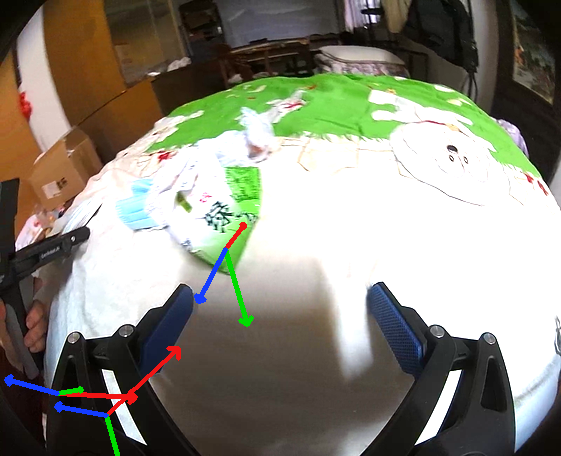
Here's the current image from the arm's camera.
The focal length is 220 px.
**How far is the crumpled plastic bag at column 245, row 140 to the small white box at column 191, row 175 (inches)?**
3.2

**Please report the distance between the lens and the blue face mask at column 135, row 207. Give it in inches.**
6.1

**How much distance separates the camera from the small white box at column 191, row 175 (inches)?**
4.8

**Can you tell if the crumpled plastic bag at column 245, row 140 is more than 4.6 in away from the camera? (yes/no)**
Yes

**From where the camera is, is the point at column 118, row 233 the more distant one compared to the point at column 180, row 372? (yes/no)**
Yes

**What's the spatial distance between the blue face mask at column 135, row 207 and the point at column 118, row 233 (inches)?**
2.7

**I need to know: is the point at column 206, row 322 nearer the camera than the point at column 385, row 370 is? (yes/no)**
No

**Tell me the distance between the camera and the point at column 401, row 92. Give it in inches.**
14.1

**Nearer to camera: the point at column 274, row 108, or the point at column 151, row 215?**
point at column 151, row 215

